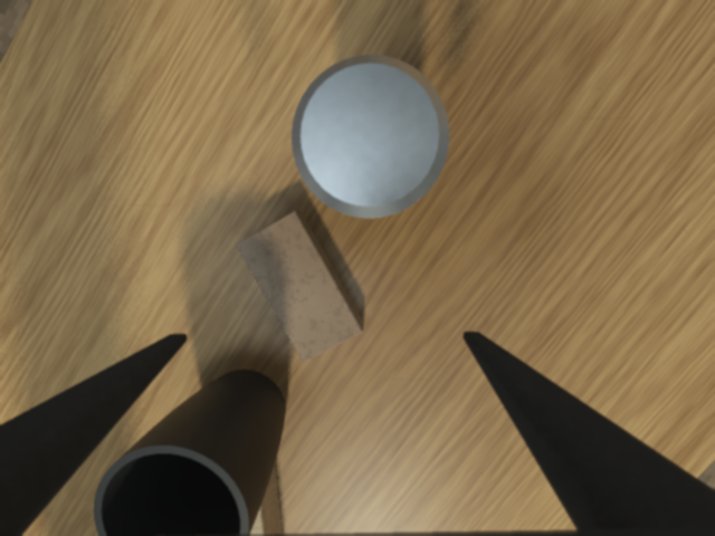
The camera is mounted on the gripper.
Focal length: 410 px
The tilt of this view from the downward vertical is 9 degrees.
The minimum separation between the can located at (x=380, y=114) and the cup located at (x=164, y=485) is 12.4 cm.
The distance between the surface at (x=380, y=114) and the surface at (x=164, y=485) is 23.4 cm.
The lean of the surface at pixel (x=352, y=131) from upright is 90 degrees.
